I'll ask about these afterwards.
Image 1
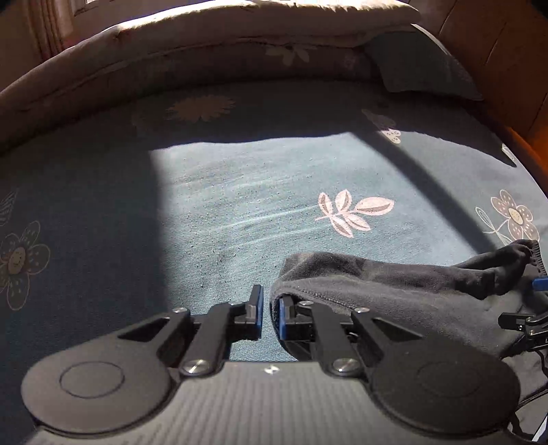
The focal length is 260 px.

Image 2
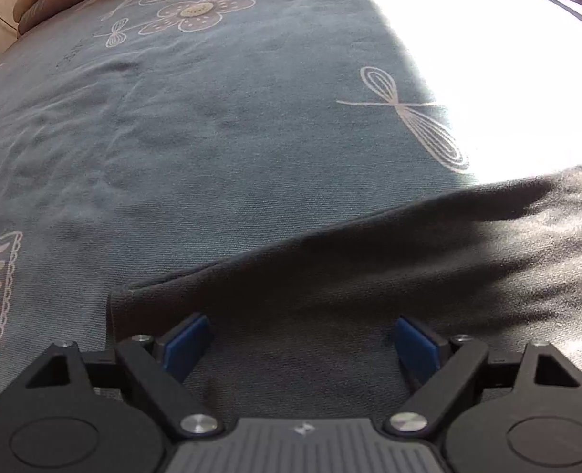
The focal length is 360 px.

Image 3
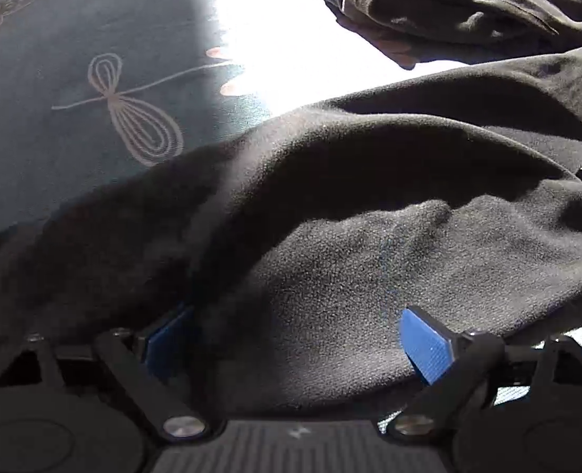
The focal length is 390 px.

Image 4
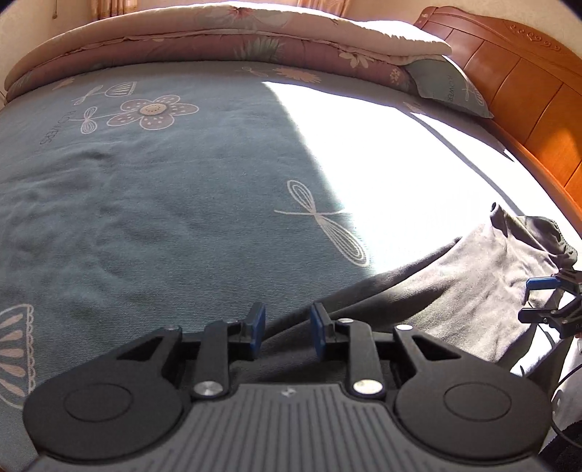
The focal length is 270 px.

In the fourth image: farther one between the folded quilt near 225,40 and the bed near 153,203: folded quilt
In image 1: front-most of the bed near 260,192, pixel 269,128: bed near 260,192
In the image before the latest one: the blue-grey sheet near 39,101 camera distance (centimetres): 21
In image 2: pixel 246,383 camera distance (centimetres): 14
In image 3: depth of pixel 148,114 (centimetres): 20
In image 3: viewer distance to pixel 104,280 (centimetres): 15
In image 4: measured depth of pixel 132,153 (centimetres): 30
